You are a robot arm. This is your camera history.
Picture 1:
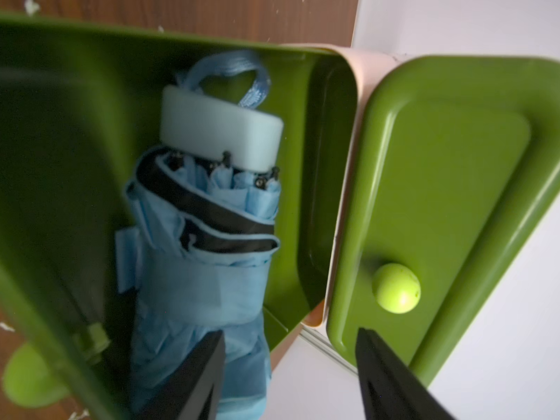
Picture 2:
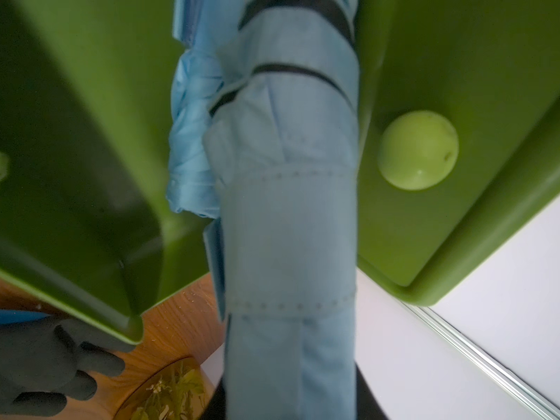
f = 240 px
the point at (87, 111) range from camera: 0.140 m
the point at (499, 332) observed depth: 0.490 m
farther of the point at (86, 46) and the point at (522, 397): the point at (522, 397)
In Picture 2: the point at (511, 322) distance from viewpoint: 0.466 m
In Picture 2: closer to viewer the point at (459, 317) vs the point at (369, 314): the point at (459, 317)
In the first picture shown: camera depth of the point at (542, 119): 0.078 m
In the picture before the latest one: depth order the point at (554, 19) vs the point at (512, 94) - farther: the point at (554, 19)
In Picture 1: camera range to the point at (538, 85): 0.076 m
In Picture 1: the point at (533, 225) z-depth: 0.089 m
